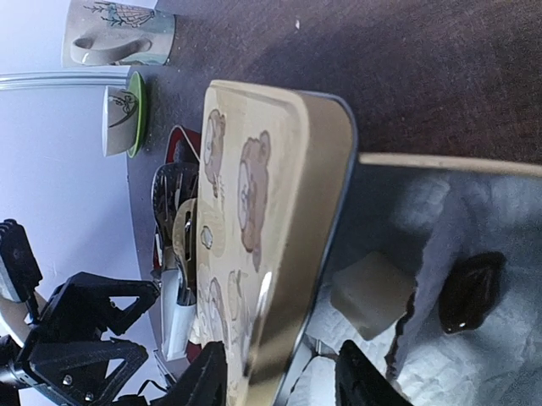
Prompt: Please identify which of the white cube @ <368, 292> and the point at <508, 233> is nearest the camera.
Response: the point at <508, 233>

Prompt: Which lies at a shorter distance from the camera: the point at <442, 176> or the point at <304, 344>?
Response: the point at <442, 176>

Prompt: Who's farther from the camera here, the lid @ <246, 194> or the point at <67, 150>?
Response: the point at <67, 150>

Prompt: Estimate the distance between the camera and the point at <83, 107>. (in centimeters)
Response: 61 centimetres

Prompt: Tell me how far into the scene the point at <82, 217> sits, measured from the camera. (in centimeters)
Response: 57 centimetres

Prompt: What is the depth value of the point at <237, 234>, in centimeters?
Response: 10 centimetres

